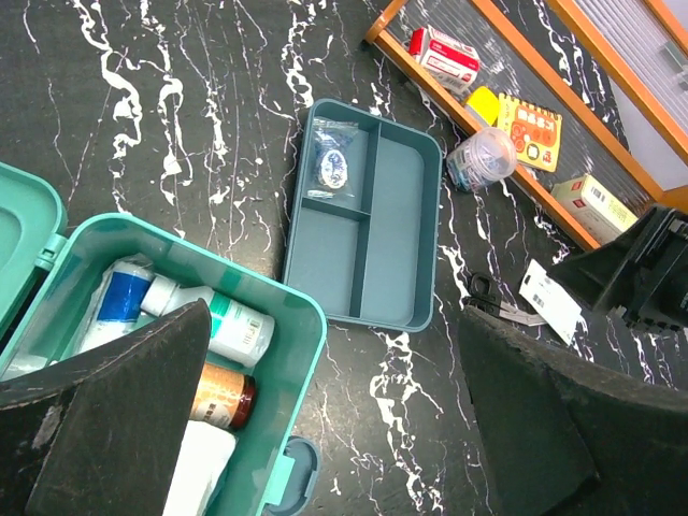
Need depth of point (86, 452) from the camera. 3.1 in.
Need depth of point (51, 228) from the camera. 9.0 in.
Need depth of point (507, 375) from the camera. 4.1 in.
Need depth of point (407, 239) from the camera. 17.9 in.
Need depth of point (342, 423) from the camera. 15.5 in.
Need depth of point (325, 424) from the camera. 15.3 in.
